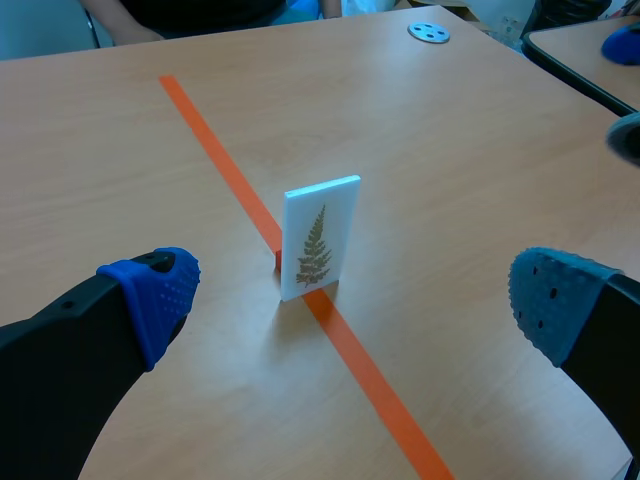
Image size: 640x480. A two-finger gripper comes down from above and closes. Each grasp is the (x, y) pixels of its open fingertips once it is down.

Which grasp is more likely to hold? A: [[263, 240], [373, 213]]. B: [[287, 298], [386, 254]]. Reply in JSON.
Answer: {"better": "A", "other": "misses"}

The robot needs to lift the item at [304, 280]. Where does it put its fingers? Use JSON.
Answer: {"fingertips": [[268, 236], [364, 207]]}

